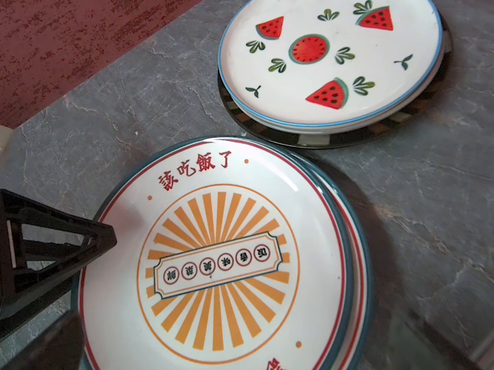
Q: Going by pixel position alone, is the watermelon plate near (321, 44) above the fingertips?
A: Yes.
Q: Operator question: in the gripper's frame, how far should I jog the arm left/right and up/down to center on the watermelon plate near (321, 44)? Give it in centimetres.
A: You'd move 9.6 centimetres to the right and 3.5 centimetres up.
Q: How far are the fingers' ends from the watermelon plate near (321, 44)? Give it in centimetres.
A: Something like 28.6 centimetres.
